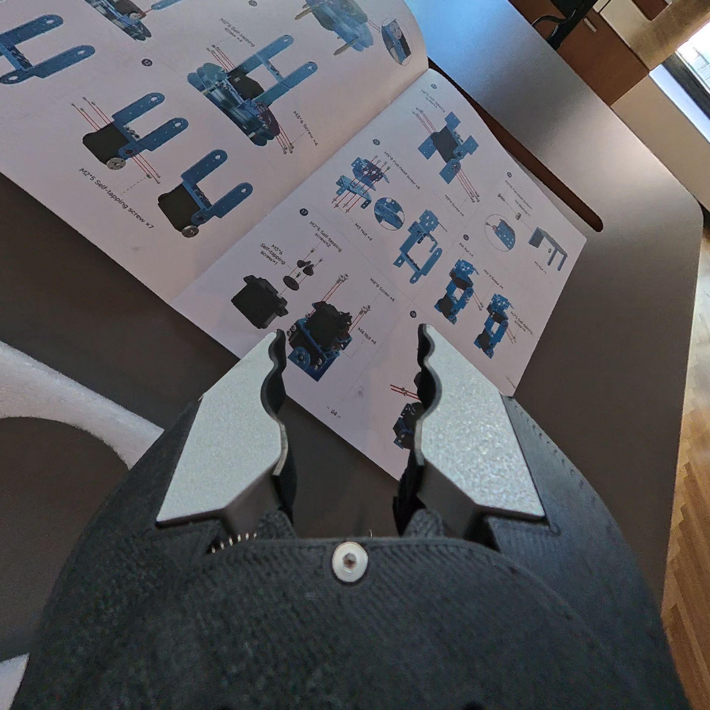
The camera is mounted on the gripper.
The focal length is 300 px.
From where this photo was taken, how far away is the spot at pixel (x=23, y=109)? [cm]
14.3

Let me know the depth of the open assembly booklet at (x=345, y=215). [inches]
7.8

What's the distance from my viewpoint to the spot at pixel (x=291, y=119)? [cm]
18.5

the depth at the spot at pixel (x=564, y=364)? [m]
0.248

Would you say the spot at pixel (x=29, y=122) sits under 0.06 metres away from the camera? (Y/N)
N

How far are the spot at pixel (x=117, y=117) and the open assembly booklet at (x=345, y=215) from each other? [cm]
12.8

